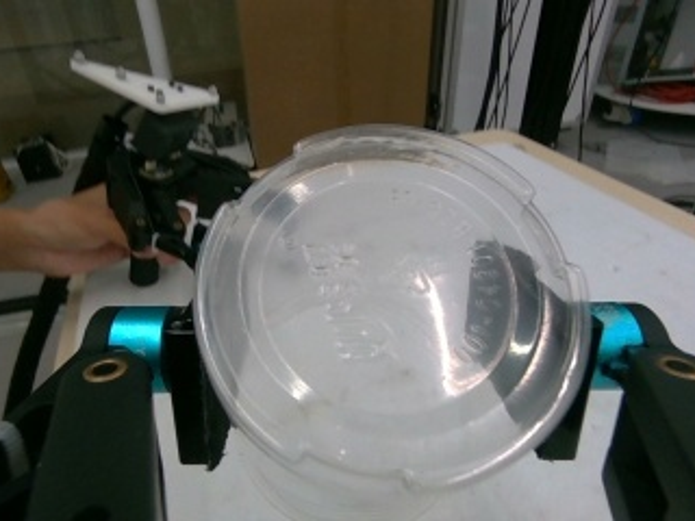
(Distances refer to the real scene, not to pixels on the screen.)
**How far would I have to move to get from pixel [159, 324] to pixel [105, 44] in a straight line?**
106.1in

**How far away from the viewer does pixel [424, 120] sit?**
81.1in

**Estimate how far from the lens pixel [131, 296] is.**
14.9in

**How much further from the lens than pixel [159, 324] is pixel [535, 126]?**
52.5in

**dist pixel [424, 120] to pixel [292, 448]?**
83.2in

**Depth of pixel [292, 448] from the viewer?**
2.8in

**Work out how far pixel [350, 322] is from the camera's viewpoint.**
3.1in

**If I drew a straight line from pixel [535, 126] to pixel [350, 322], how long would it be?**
58.9in

